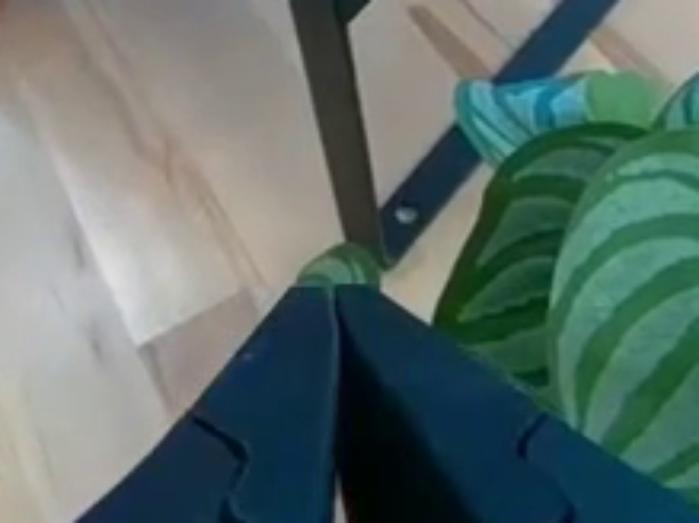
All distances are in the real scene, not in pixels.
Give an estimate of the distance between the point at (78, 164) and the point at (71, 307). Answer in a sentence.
distance from the point at (78, 164) to the point at (71, 307) is roughly 5.5 cm

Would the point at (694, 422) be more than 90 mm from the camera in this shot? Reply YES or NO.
YES

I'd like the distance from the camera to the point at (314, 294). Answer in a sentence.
The point at (314, 294) sits 10.6 cm from the camera.

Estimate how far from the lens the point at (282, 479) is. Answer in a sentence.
The distance between the lens and the point at (282, 479) is 6.7 cm.

